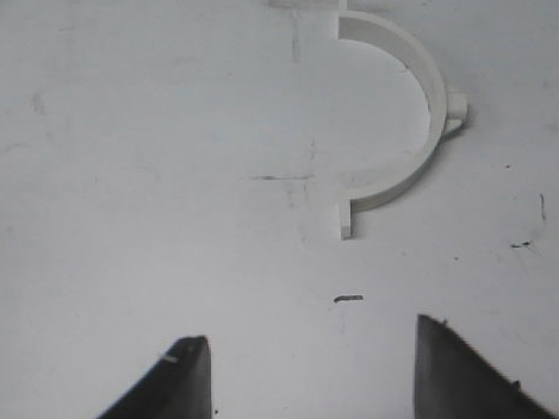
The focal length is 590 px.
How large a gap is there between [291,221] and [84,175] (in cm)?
12.4

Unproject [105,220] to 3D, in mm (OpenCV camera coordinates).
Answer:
(-97, 6, 335)

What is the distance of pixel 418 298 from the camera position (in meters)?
0.31

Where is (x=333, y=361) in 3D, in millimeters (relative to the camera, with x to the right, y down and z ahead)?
(27, 78, 298)

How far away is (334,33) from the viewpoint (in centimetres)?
36.9

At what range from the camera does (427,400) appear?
0.343 ft

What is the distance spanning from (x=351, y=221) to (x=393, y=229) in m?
0.03

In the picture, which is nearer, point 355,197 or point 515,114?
point 355,197

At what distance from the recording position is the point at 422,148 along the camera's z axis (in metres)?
0.32

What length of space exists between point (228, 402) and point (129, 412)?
0.22 meters

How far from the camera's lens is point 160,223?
1.089 ft

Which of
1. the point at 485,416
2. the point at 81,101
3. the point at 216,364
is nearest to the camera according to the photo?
the point at 485,416

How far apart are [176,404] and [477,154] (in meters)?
0.28

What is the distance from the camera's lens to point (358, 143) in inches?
13.44

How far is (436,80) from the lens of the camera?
330mm

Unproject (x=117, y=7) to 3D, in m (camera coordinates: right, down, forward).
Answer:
(-0.104, -0.130, 0.387)

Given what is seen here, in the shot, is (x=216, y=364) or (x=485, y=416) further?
(x=216, y=364)

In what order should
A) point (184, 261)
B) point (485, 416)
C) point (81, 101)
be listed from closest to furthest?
1. point (485, 416)
2. point (184, 261)
3. point (81, 101)

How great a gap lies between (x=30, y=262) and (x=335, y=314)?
169mm

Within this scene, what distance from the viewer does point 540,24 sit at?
0.36 m

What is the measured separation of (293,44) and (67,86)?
141 millimetres

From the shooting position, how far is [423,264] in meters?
0.31
